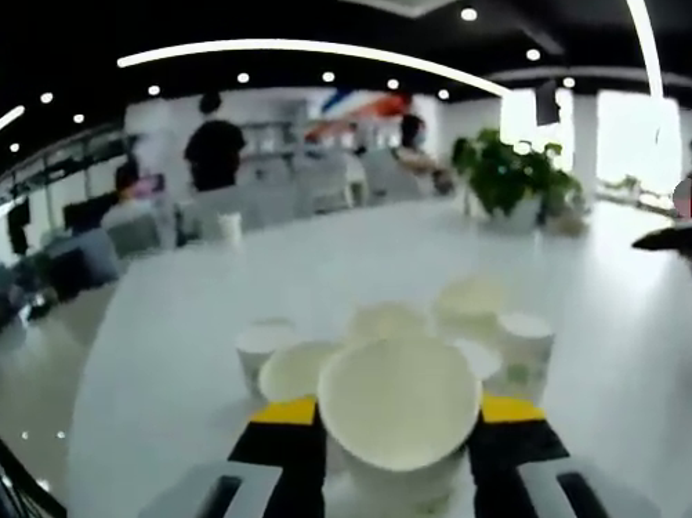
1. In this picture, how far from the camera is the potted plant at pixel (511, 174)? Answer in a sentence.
From where the picture was taken, the potted plant at pixel (511, 174) is about 67.1 cm away.
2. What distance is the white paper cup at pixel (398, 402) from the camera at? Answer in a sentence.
The depth of the white paper cup at pixel (398, 402) is 9.3 cm.
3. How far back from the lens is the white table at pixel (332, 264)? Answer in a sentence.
The photo places the white table at pixel (332, 264) at a depth of 60.4 cm.
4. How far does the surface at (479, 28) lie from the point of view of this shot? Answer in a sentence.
The z-distance from the camera to the surface at (479, 28) is 263.5 cm.
